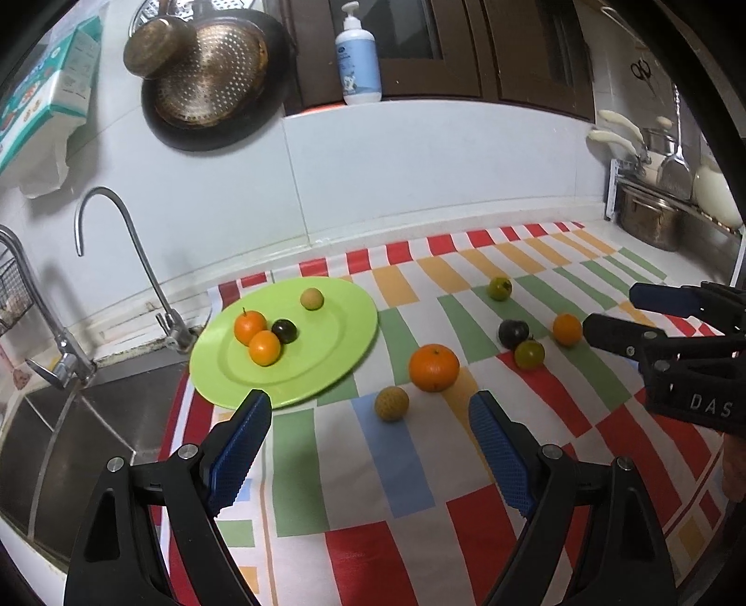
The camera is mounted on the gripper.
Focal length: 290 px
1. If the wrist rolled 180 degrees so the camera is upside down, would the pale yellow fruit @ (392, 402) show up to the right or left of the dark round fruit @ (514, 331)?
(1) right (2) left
1
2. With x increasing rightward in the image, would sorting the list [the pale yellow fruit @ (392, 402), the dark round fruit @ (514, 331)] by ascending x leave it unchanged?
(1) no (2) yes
2
